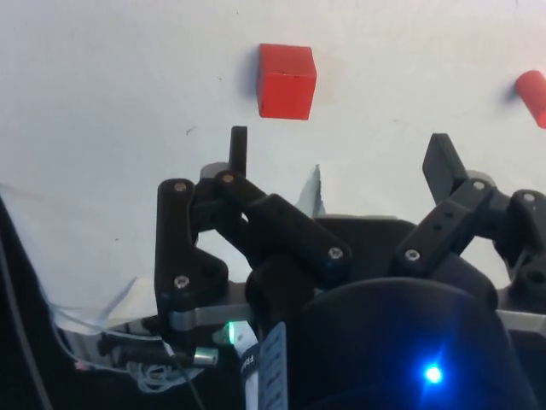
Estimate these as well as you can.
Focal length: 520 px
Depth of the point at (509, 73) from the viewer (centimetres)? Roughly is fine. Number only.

54

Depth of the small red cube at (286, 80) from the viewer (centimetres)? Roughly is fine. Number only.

47

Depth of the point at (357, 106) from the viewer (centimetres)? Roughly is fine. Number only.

56

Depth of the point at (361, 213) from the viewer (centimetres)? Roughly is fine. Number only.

69

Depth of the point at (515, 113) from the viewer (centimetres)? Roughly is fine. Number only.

58

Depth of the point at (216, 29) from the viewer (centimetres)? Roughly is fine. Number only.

48

